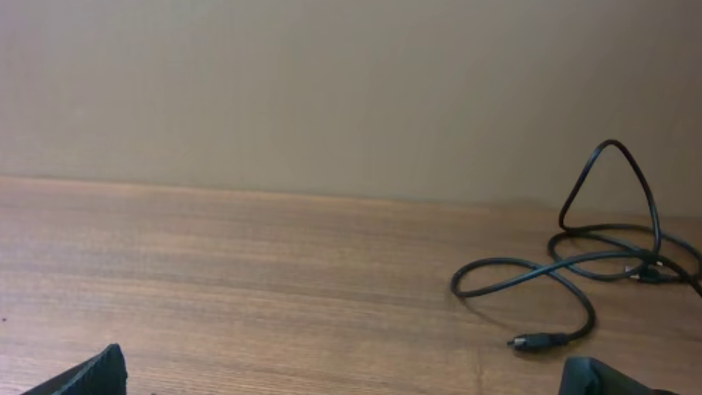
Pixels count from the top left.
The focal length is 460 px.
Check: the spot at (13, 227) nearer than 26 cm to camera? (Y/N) N
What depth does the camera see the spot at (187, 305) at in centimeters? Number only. 41.5
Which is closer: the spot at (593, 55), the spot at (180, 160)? spot at (593, 55)
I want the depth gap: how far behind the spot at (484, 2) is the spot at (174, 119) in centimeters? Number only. 10.4
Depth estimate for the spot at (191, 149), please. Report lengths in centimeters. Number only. 64.5
